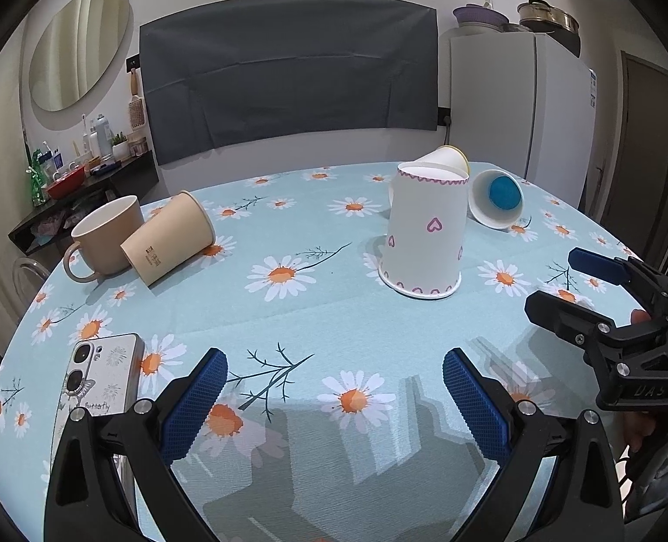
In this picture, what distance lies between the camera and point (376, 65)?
2.619 ft

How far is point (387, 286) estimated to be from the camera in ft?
0.708

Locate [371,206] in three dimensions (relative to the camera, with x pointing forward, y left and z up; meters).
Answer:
(0.342, -0.049, 0.084)

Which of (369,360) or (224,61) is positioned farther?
(224,61)

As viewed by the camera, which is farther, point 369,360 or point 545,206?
point 545,206

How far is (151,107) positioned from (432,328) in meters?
1.092

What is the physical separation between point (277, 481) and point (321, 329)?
10.5 centimetres

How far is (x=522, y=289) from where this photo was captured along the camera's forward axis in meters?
0.204

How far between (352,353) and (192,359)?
0.109 meters

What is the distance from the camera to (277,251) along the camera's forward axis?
263 mm

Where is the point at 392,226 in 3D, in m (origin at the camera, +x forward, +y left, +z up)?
(0.198, -0.044, 0.033)

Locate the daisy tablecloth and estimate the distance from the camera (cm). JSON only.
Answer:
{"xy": [335, 323], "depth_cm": 18.5}

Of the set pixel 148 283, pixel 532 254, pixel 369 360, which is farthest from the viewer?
pixel 532 254

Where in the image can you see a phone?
[101, 375]

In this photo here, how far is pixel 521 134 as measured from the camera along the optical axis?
2.150 feet

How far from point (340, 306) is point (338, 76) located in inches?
37.58

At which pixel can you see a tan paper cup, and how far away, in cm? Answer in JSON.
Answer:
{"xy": [171, 242], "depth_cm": 21.8}

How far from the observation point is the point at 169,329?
7.08 inches

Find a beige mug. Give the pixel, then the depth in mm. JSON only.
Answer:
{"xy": [105, 236], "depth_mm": 207}

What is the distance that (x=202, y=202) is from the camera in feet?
1.284

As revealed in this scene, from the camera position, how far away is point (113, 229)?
0.212 m
